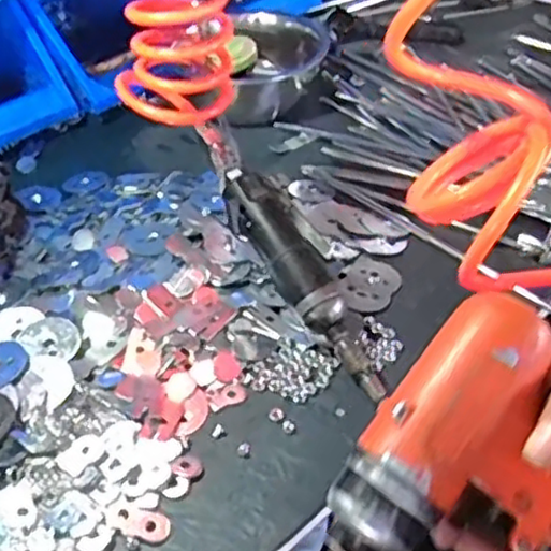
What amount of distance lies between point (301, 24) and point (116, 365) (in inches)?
20.53

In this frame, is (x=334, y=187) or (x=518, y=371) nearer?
(x=518, y=371)

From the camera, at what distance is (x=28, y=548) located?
47.0 cm

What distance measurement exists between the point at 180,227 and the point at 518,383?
450mm

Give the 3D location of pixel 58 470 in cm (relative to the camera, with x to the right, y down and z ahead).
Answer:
(-14.3, 12.8, 50.1)

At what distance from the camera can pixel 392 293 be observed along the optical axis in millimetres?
636

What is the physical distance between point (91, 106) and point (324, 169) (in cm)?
29.6

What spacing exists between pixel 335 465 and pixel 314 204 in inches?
11.62

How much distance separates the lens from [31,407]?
52.7 cm

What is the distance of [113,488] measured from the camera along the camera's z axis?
49.9 centimetres

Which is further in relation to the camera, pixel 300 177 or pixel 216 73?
pixel 300 177

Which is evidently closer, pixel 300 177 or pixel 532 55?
pixel 300 177

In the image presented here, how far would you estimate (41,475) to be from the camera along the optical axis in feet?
1.637

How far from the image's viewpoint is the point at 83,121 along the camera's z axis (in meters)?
0.884

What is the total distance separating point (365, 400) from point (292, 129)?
1.317 feet

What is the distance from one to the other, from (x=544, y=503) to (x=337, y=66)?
753 mm

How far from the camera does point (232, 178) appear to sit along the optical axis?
606 mm

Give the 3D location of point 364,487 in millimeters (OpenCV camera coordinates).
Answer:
(32, 77, 273)

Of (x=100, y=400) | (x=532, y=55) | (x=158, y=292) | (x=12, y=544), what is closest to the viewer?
(x=12, y=544)

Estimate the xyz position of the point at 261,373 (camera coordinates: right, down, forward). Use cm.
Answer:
(-1.0, 7.4, 57.3)

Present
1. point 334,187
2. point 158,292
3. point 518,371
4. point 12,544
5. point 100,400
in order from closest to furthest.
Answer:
1. point 518,371
2. point 12,544
3. point 100,400
4. point 158,292
5. point 334,187

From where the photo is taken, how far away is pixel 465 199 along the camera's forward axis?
0.376m

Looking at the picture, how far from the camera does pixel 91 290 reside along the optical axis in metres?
0.628
